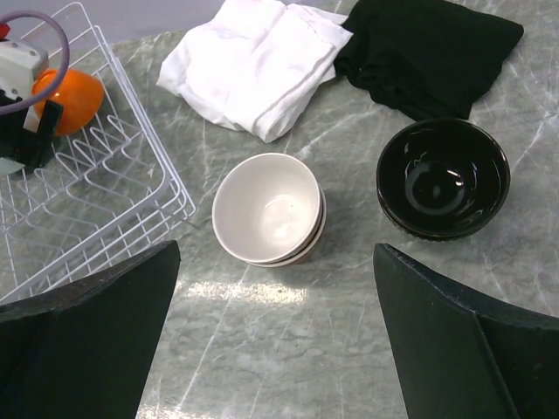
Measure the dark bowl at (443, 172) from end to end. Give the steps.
Real size ~ 11.4 cm
Edge pixels: (443, 119), (443, 239)
Size in pixels = 239 - 119 = 120 px
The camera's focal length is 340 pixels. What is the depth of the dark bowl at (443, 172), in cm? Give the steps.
Depth = focal length * real size / size in pixels = 340 * 11.4 / 120 = 32.3 cm
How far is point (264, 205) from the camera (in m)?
0.392
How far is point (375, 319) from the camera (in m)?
0.356
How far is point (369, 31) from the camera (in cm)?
46.4
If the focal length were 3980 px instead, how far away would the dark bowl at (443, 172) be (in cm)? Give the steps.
Depth = focal length * real size / size in pixels = 3980 * 11.4 / 120 = 378.1 cm
